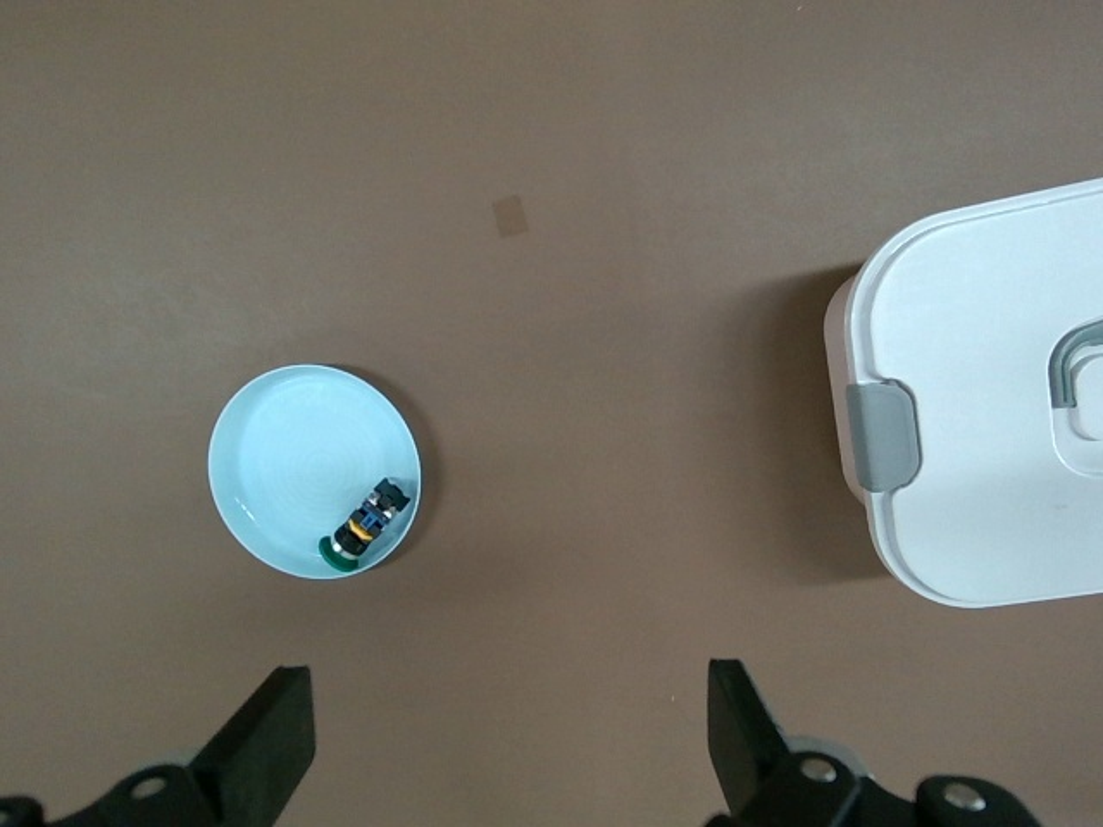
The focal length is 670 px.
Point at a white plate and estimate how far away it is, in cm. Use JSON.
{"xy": [304, 440], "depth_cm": 57.4}
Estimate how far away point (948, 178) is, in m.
0.506
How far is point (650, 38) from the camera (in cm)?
50.7
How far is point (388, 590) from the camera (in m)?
0.591
